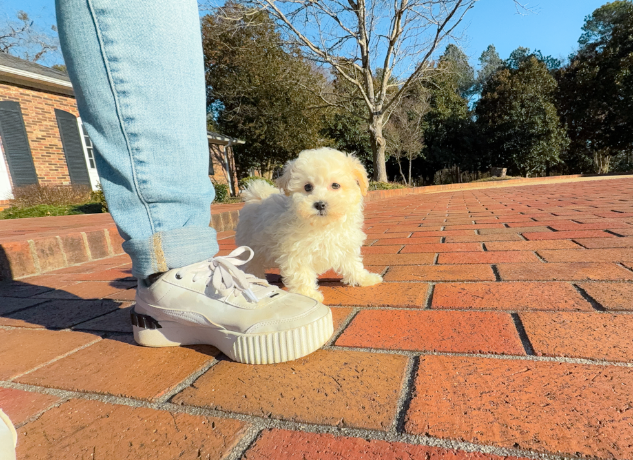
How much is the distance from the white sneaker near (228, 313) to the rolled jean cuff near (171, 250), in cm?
10.2
